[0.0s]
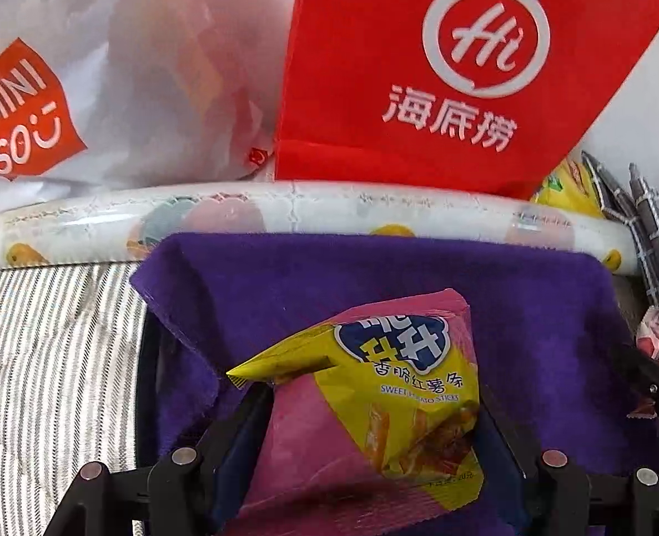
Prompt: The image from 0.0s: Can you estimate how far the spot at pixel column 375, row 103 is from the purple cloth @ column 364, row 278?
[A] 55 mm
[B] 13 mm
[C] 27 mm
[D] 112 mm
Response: D

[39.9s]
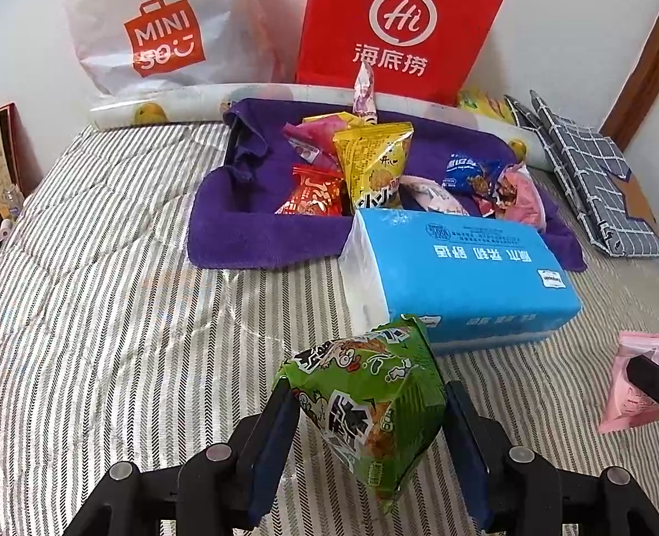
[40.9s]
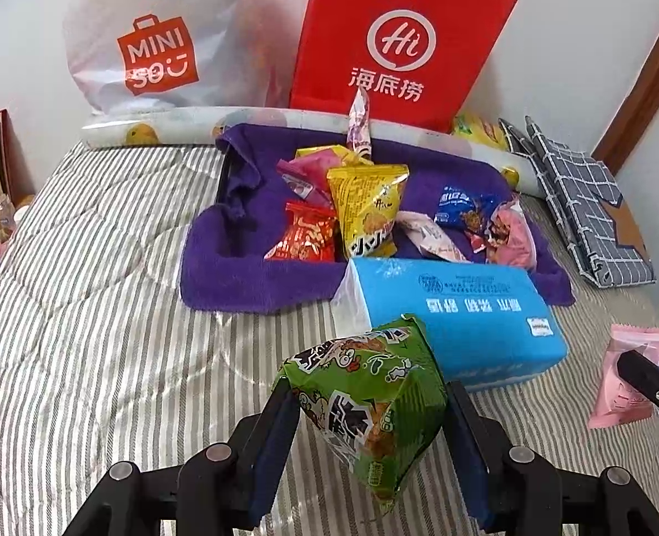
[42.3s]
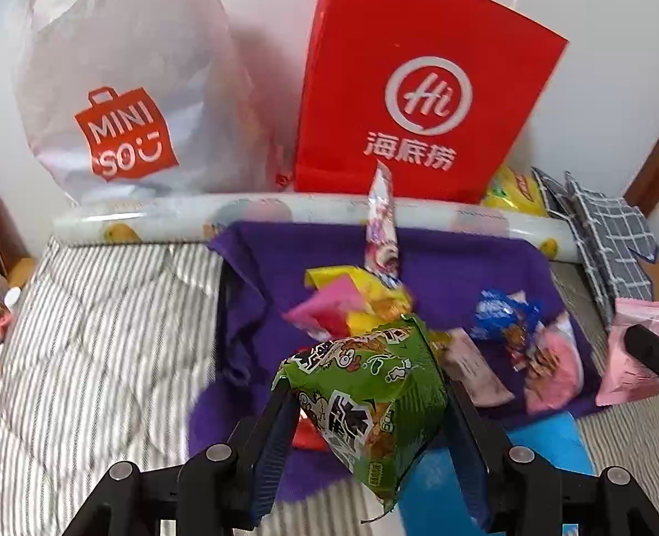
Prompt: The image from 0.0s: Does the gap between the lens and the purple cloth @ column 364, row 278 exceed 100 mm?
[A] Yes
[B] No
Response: A

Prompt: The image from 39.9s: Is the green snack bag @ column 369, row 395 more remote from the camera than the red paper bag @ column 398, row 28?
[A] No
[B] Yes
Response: A

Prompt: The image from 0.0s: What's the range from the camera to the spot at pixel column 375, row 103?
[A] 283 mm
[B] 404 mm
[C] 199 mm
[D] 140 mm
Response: C

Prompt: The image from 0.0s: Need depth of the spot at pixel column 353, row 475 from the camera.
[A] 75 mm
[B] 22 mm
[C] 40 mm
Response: A

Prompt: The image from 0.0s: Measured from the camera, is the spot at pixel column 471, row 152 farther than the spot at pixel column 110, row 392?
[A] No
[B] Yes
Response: B

